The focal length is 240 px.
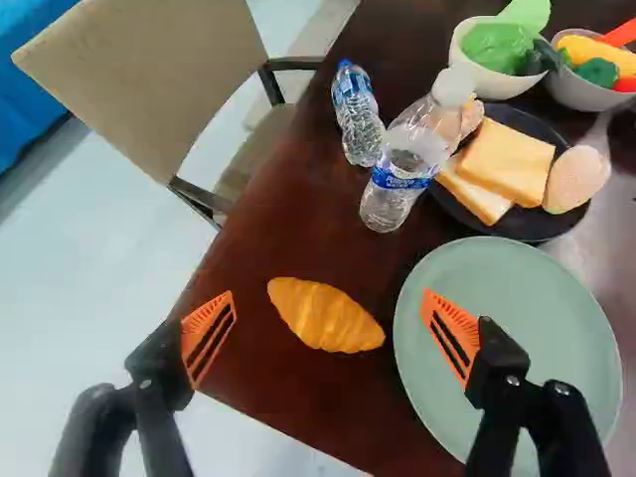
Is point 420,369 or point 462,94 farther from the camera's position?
point 420,369

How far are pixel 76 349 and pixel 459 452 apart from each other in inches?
55.61

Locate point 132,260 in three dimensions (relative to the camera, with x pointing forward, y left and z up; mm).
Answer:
(1107, 906, -62)

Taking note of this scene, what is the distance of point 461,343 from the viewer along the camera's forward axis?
0.414ft

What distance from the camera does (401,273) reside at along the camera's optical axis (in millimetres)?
314

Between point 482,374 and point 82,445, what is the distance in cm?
16.5

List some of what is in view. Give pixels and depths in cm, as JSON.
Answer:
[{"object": "golden croissant", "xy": [327, 316], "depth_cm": 25.0}, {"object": "round green plate", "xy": [556, 298], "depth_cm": 29.1}, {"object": "black plate", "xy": [532, 226], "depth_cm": 32.6}]

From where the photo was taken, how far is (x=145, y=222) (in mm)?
1175

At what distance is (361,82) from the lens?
35.9cm

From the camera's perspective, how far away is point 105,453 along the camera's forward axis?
0.290 feet

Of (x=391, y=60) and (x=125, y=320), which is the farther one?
(x=125, y=320)

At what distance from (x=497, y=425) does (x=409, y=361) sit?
0.189 metres

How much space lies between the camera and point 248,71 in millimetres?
675

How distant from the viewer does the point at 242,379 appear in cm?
27.0

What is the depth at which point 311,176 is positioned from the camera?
1.217 feet

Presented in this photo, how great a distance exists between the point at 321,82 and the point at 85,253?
1364 mm

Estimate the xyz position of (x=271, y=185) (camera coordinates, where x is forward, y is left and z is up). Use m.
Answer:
(0.366, 0.085, 0.095)

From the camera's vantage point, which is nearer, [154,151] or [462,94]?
[462,94]
